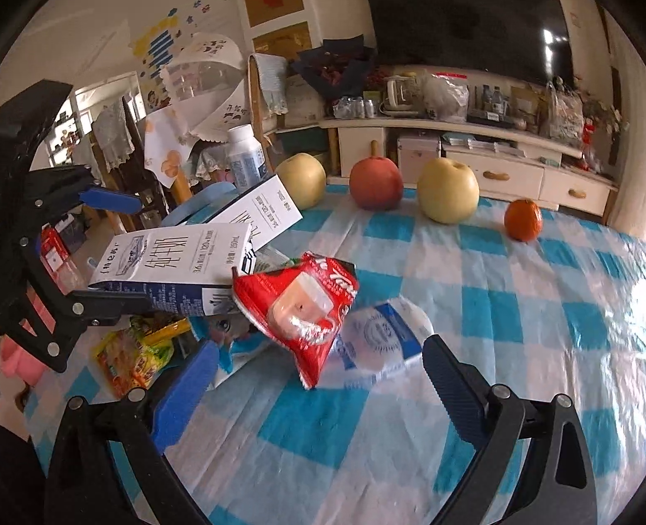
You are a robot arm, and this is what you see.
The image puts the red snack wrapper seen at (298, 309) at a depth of 5.5 inches.
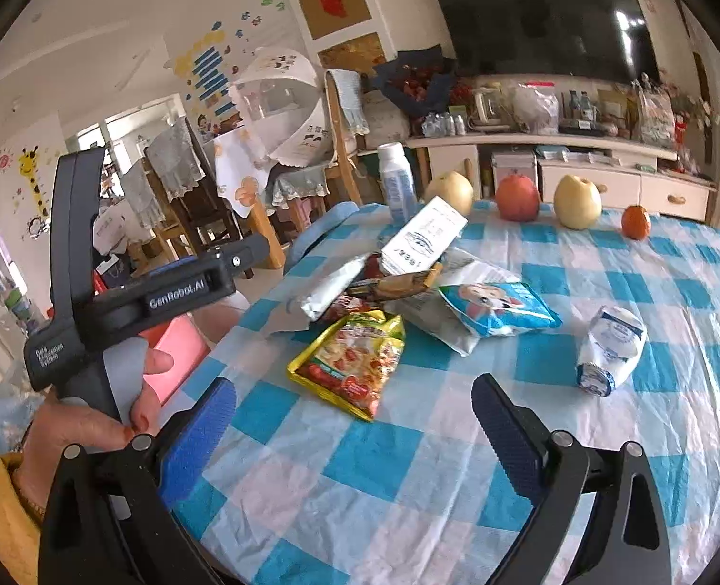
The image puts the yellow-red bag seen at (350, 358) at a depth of 9.0 inches.
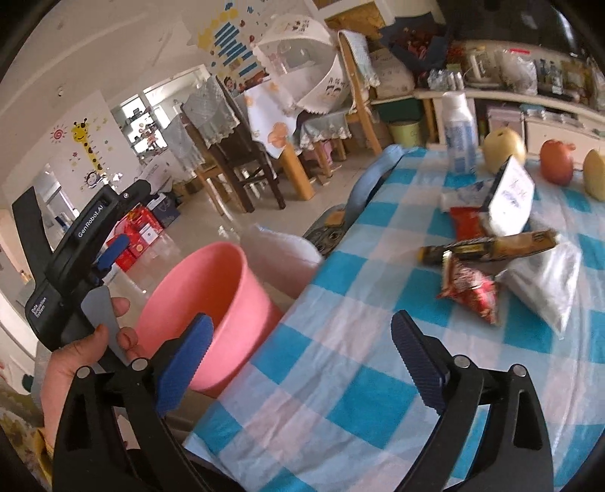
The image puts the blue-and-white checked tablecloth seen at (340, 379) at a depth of 6.9 inches.
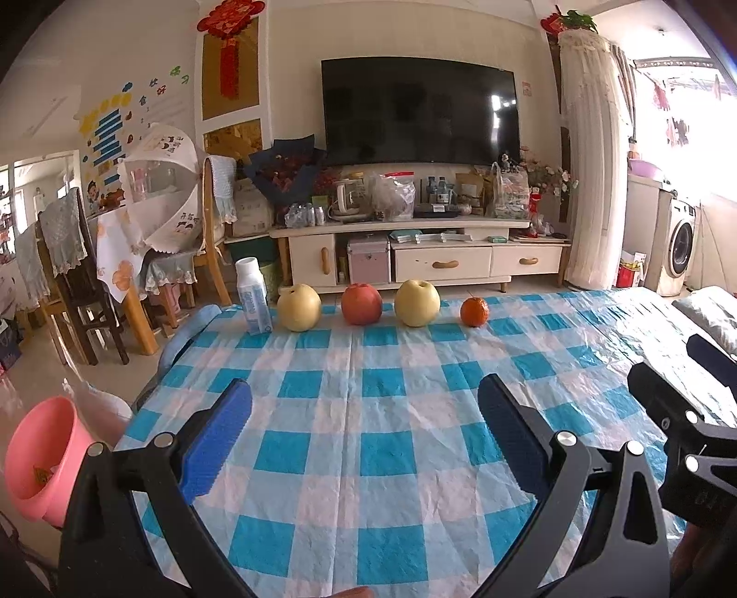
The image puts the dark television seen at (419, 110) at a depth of 53.4 inches.
